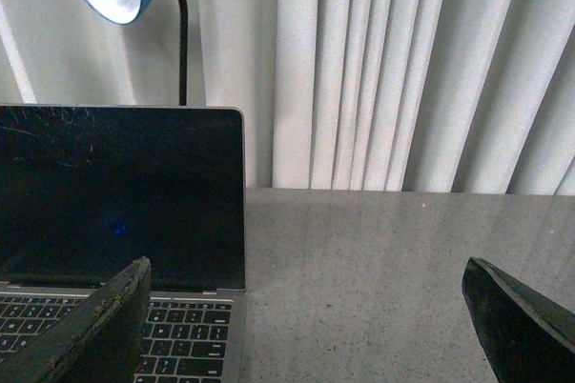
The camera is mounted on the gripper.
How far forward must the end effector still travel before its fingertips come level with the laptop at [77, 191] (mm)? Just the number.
239
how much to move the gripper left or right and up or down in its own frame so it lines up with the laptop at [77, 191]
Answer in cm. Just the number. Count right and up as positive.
-19.7, -12.1
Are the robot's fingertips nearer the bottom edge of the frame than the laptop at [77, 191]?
yes
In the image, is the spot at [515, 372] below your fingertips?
yes
